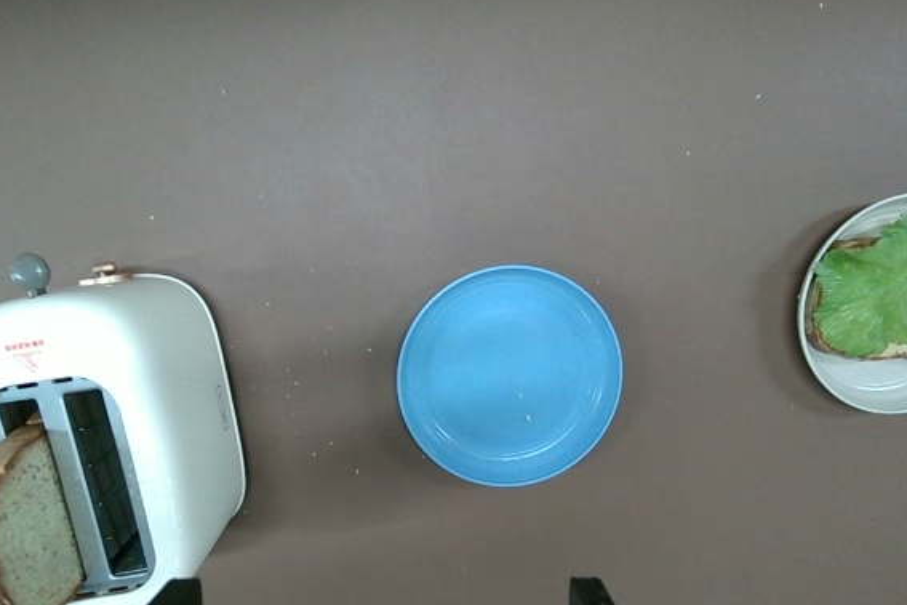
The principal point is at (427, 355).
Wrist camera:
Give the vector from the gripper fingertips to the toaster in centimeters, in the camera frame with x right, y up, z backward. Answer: (-18.5, 6.1, -22.1)
